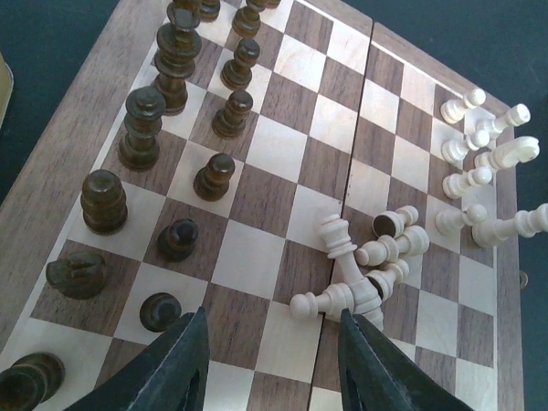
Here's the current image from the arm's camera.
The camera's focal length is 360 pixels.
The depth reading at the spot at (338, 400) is 16.3 centimetres.
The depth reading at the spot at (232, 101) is 15.8 centimetres.
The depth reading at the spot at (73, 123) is 15.3 centimetres.
